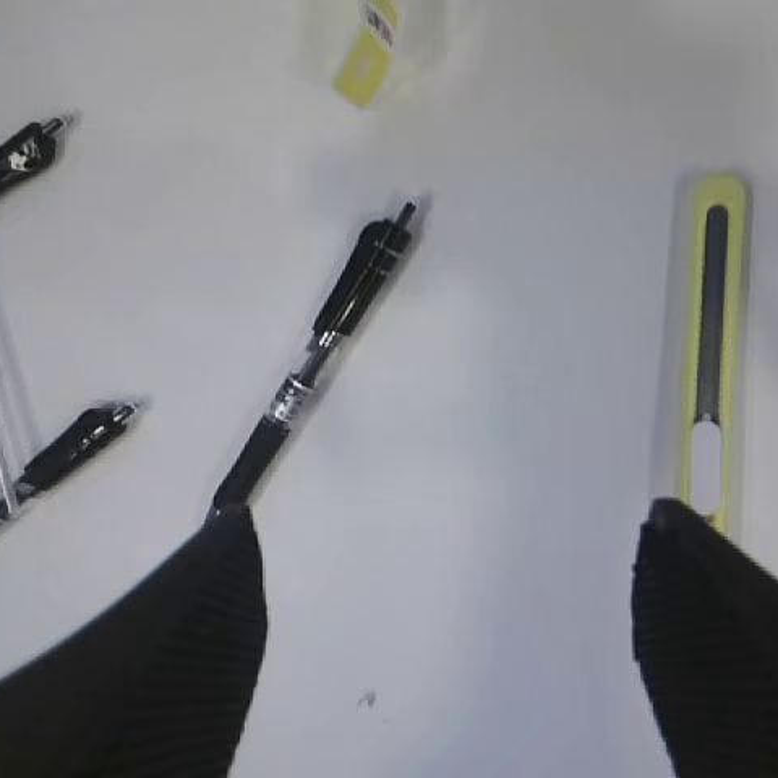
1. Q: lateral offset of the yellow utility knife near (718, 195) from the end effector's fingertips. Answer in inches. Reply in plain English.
The lateral move that lines the hand up with the yellow utility knife near (718, 195) is 3.5 in to the right.
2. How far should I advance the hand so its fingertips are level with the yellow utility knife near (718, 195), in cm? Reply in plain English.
The remaining forward travel before the fingers are even with the yellow utility knife near (718, 195) is 14.2 cm.
